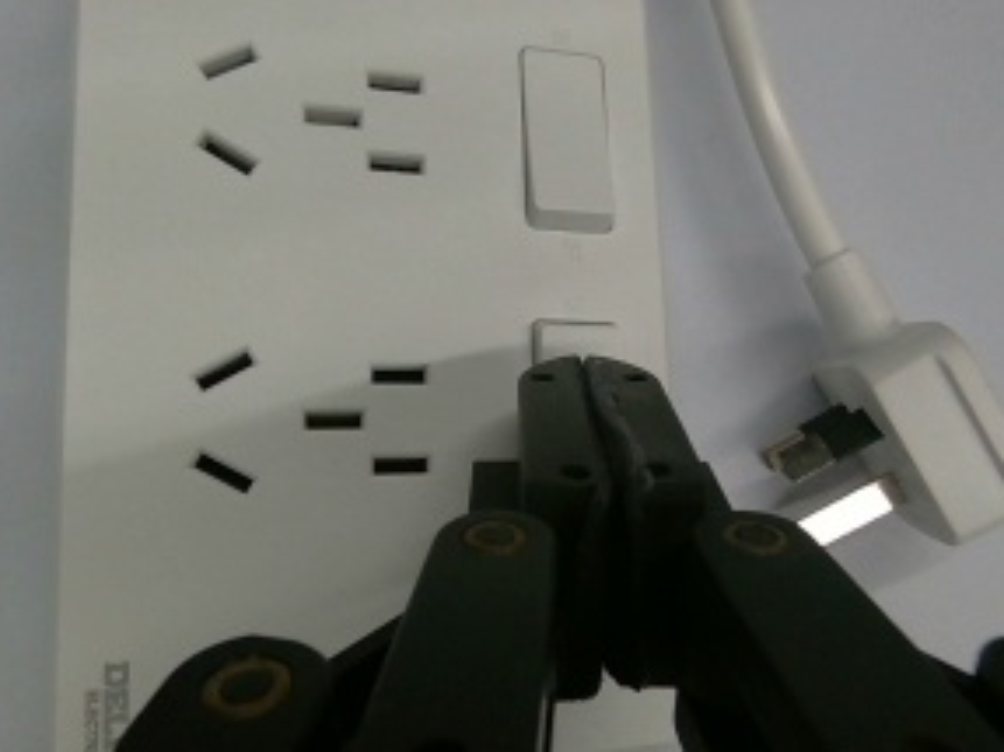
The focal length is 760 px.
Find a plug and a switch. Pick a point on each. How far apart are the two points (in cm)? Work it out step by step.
Plug: pixel (900, 376), depth ≈ 12.2 cm
Switch: pixel (568, 145), depth ≈ 11.6 cm
Offset in the image plane ≈ 6.4 cm
Depth offset = 12.2 − 11.6 = 0.6 cm
Total distance = √(offset in the image plane² + depth offset²) = √(6.4² + 0.6²) = 6.4 cm
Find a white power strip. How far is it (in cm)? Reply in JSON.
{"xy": [365, 197], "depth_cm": 10.8}
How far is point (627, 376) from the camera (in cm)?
9.4
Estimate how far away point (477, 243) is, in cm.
11.2
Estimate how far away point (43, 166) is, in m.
0.119
